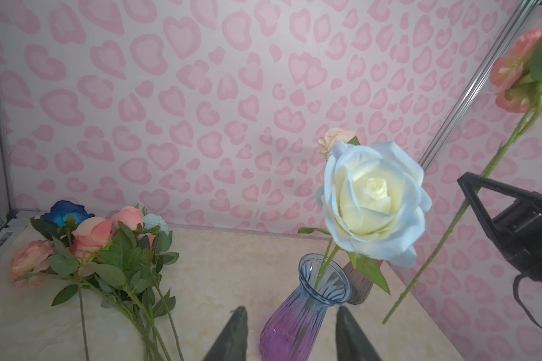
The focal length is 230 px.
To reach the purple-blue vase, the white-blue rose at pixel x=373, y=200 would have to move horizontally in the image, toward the left.
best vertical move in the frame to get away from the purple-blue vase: up
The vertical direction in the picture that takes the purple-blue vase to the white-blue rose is up.
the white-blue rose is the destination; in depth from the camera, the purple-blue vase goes closer
